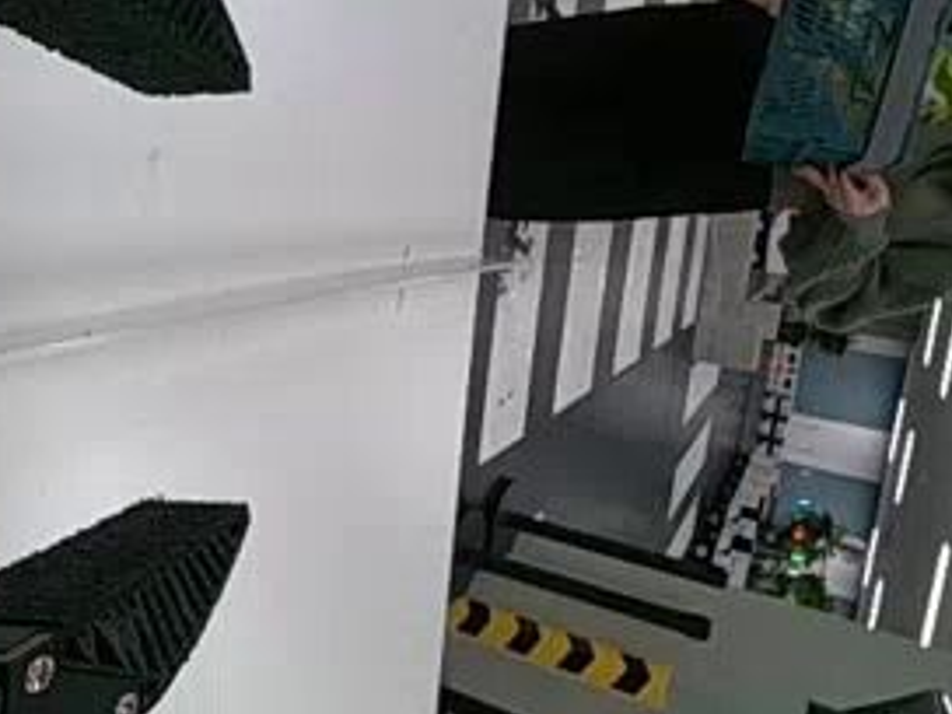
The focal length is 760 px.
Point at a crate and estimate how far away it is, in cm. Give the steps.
Position in the image: (862, 19)
Edges: (771, 44), (926, 87)
Apparent size = √((926 − 771)² + (87 − 44)²) = 161 px
Actual size ≈ 16.6 cm
Distance = focal length × actual size / apparent size = 760 × 16.6 / 161 = 78.4 cm
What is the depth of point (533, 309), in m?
2.98
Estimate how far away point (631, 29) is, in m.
1.16
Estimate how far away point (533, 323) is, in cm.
300.6
